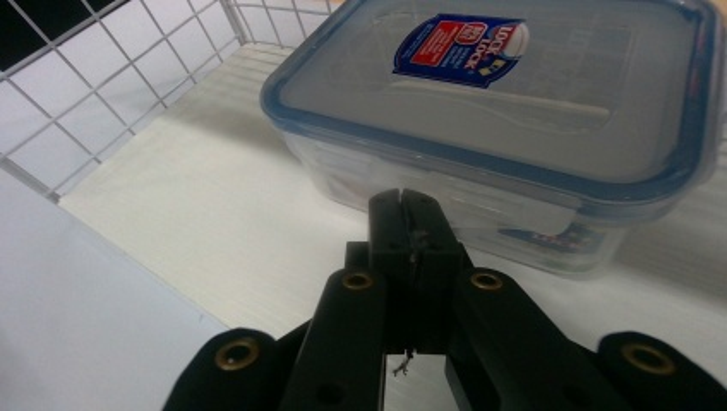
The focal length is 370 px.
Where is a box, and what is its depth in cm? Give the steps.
Position in the image: (506, 129)
Edge pixels: (283, 139), (719, 139)
Span in the image = 719 - 283 = 436 px
Real span ~ 11.4 cm
Distance = focal length * real span / span in the image = 370 * 11.4 / 436 = 9.7 cm
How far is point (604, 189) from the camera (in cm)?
8.0
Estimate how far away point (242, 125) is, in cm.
20.2
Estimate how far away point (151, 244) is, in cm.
16.4
